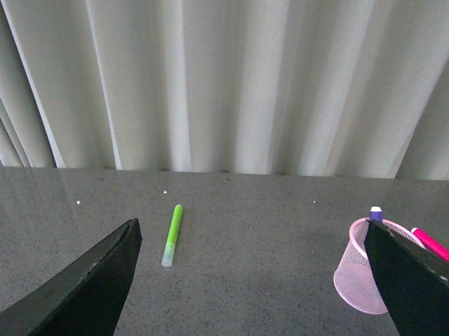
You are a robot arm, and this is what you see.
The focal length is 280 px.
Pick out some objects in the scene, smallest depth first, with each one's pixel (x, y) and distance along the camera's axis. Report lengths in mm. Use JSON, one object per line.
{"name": "purple marker", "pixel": [376, 213], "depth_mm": 372}
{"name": "green marker", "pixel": [167, 260], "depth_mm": 427}
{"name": "pink marker", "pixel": [425, 239], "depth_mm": 483}
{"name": "white curtain", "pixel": [323, 87], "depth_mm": 564}

